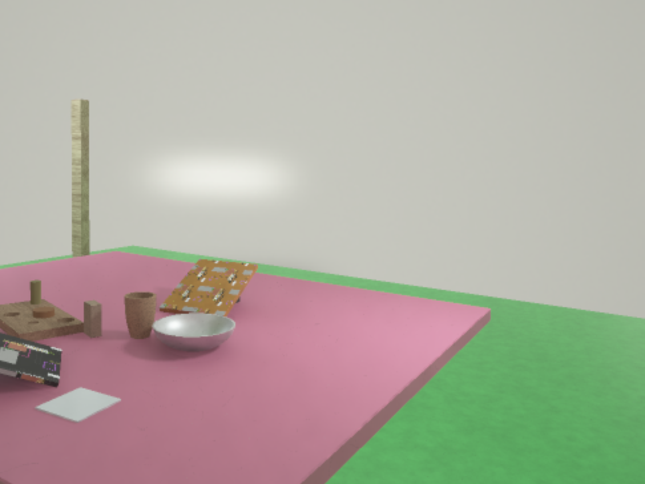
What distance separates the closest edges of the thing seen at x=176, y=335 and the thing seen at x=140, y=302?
Approximately 1.7 centimetres.
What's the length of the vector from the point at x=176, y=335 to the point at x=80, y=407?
Approximately 21.4 centimetres.
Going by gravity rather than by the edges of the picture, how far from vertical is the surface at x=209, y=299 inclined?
Approximately 67°.
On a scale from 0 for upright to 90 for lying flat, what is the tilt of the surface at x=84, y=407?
Approximately 90°.
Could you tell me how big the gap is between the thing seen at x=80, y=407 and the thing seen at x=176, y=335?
Approximately 16.5 centimetres.
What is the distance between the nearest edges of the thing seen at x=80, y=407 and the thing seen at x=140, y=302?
Approximately 21.8 centimetres.
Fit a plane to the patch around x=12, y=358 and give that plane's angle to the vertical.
Approximately 69°.
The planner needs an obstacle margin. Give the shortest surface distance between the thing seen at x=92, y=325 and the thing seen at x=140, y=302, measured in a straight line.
Approximately 4.1 centimetres.
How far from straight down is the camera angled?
Approximately 82°.
